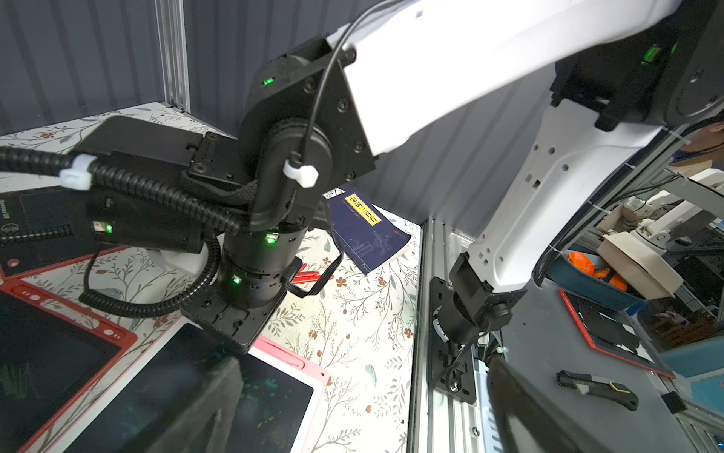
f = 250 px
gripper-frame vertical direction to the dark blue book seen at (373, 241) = down
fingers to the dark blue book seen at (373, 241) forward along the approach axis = 36.9cm
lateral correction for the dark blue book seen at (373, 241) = right
